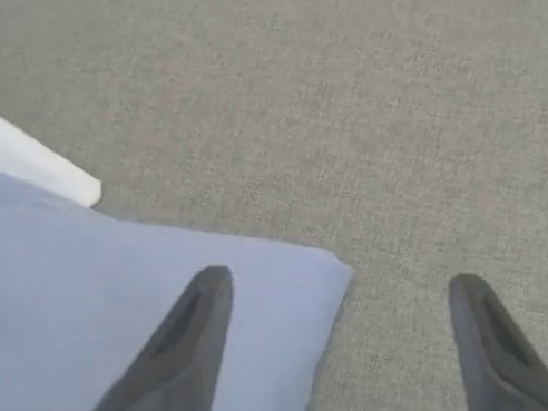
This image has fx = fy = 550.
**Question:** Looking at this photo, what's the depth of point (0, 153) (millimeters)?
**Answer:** I'd estimate 257 mm.

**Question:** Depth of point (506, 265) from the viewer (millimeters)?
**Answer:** Looks like 208 mm.

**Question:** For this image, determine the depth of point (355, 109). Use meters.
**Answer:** 0.255 m or so.

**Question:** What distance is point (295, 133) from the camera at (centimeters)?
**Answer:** Point (295, 133) sits about 25.4 cm away.

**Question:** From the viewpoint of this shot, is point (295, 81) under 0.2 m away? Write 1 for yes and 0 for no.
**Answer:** 0

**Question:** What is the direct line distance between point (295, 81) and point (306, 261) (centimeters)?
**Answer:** Straight line: 10.0 cm.

